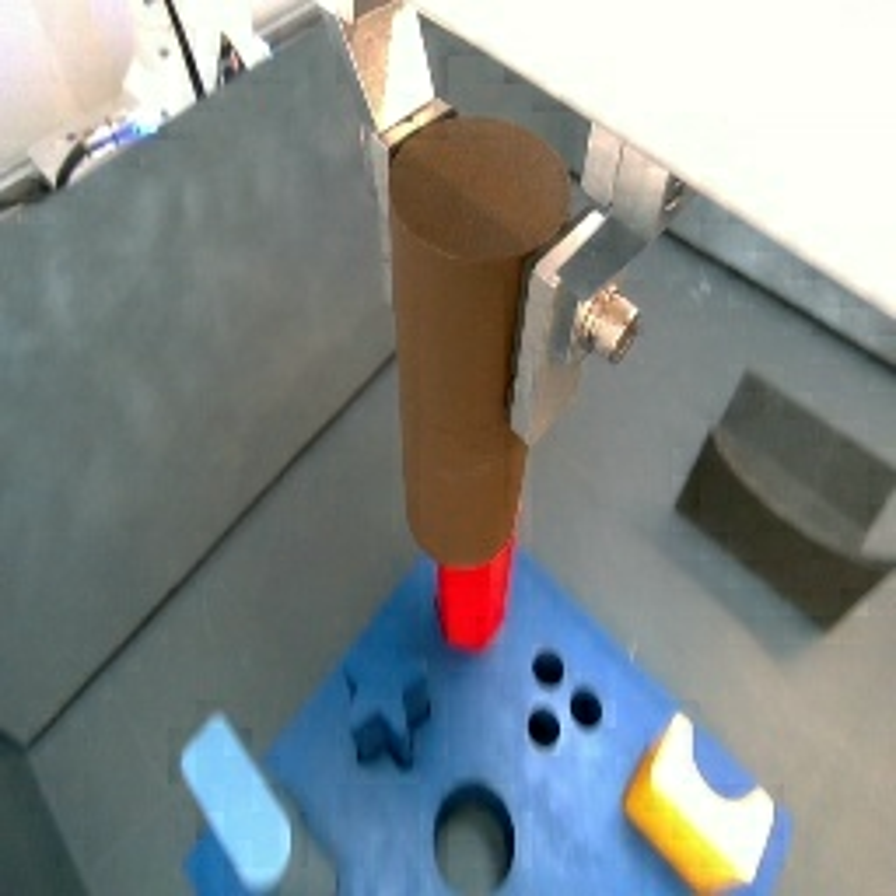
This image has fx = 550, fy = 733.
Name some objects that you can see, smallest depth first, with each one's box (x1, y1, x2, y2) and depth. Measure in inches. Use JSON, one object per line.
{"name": "light blue block", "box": [182, 714, 290, 896], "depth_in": 8.0}
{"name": "yellow and white block", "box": [623, 714, 774, 896], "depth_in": 9.4}
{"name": "red block", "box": [438, 539, 514, 651], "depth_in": 11.2}
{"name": "blue board with holes", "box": [186, 553, 756, 896], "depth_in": 13.1}
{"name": "dark gray curved block", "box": [679, 374, 896, 626], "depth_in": 16.9}

